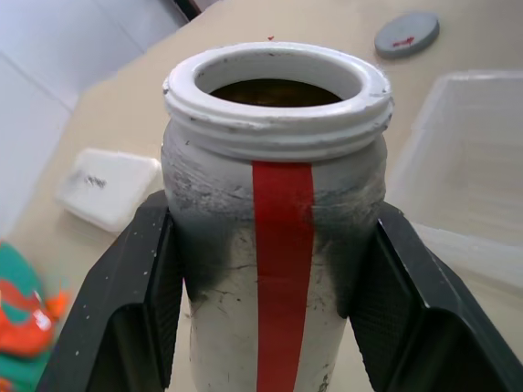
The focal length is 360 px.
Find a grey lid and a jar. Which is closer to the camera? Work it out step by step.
Grey lid: pixel (412, 32), depth ≈ 32.1 cm
Jar: pixel (276, 189), depth ≈ 5.8 cm
Compare the depths: 5.8 < 32.1
Closer to the camera: jar
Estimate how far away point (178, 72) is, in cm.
6.8
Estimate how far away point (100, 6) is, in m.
0.892
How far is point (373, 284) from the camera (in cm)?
7.1
